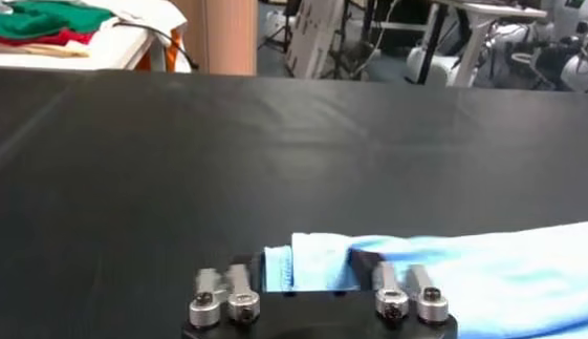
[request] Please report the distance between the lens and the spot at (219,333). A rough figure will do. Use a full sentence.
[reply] In camera coordinates, the spot at (219,333) has a depth of 0.14 m.
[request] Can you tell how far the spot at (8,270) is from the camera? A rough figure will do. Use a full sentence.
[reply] The distance from the camera to the spot at (8,270) is 0.21 m.
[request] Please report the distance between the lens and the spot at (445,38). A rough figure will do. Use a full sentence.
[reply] The z-distance from the camera to the spot at (445,38) is 3.00 m.
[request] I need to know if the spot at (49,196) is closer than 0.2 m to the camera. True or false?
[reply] false
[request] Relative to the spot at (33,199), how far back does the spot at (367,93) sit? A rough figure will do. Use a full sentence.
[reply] The distance from the camera to the spot at (367,93) exceeds that to the spot at (33,199) by 0.23 m.
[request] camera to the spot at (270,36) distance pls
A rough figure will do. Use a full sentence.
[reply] The distance from the camera to the spot at (270,36) is 3.45 m.
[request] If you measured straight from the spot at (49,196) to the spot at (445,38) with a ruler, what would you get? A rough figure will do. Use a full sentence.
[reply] The actual distance between the spot at (49,196) and the spot at (445,38) is close to 3.33 m.
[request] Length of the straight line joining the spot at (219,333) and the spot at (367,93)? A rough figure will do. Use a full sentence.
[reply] A string stretched from the spot at (219,333) to the spot at (367,93) would measure 0.42 m.
